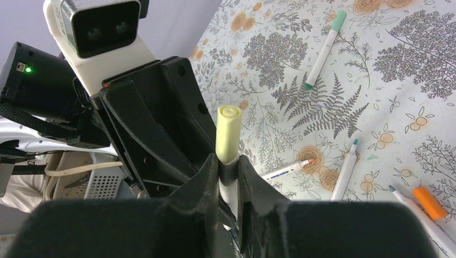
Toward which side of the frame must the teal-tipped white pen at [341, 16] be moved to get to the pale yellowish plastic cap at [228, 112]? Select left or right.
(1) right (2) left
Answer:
(2) left
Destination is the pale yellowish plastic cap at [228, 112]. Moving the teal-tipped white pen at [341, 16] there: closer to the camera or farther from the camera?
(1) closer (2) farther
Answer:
(1) closer
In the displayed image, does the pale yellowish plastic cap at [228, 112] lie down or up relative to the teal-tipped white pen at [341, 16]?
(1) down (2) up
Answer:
(1) down
